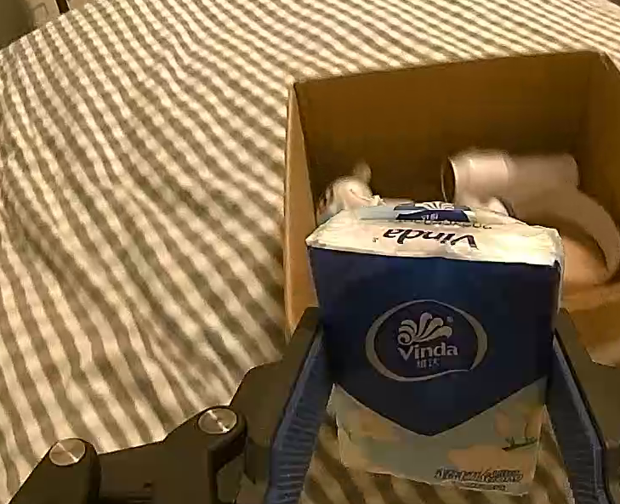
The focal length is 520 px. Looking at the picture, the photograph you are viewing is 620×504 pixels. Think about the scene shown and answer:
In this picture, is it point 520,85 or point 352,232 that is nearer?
point 352,232

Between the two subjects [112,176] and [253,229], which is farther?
[112,176]

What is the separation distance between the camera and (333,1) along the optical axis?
0.569 meters

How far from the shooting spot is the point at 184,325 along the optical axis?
1.112ft

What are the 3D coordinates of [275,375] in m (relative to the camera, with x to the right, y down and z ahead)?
(-0.007, 0.023, 0.098)

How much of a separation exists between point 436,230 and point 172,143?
0.377m

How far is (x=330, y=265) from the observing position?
0.108 metres

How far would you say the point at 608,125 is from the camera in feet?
1.013

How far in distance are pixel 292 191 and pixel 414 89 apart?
0.116m

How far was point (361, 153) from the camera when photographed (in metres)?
0.367

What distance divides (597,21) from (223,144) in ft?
1.495

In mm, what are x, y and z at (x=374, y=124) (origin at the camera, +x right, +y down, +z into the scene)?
(43, -87, 349)

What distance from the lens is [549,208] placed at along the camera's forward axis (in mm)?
346

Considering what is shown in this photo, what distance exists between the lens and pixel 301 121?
0.342 meters

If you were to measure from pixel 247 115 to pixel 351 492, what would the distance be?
0.325 meters

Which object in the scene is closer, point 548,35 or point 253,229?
point 253,229

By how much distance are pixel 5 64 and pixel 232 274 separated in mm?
435

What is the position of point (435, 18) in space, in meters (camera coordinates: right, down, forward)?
(0.134, -0.262, 0.534)

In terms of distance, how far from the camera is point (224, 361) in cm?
33.2

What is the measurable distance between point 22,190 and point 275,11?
0.349m

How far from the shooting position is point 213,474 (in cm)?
7.4

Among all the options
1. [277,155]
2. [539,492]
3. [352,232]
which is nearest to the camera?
[352,232]

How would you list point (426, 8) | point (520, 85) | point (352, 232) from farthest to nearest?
point (426, 8) > point (520, 85) > point (352, 232)
